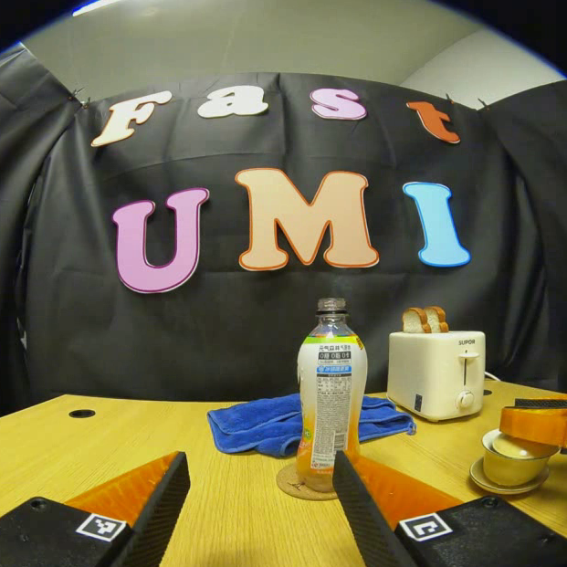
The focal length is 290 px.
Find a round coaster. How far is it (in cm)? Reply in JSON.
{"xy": [289, 484], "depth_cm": 26.0}
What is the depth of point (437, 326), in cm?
46.4
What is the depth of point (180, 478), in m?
0.122
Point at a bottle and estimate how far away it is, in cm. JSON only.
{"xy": [330, 358], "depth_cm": 22.6}
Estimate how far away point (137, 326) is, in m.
0.673
